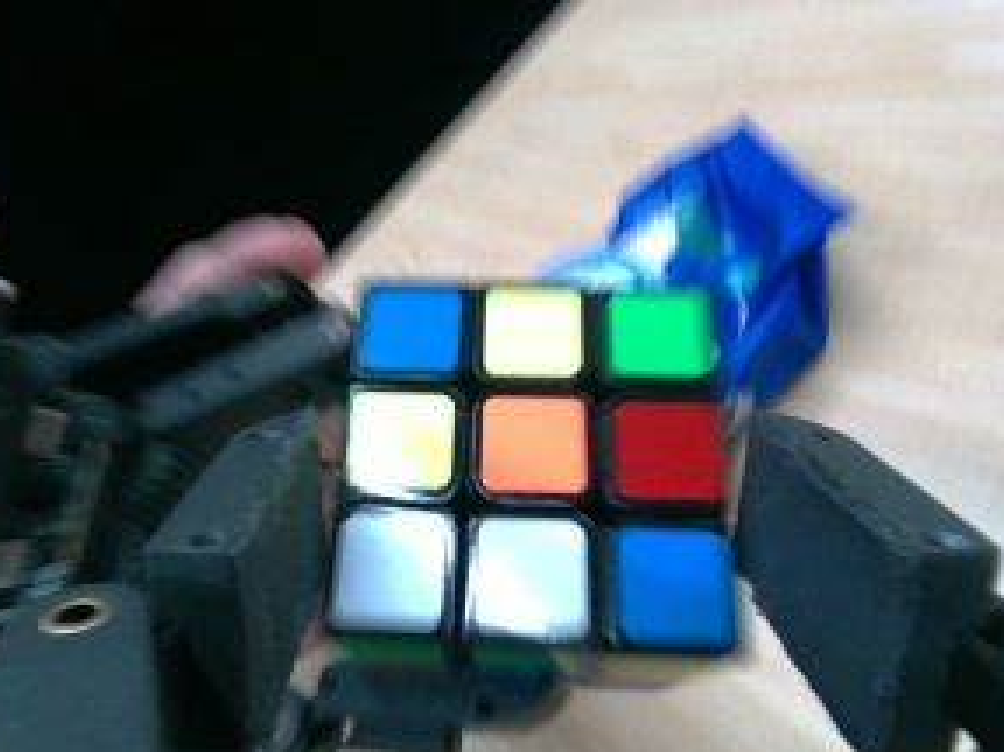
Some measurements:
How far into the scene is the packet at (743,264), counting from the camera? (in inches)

11.2 in

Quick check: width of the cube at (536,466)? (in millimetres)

54 mm

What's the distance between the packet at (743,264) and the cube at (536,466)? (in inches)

8.1 in

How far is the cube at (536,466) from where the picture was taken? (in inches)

4.5 in

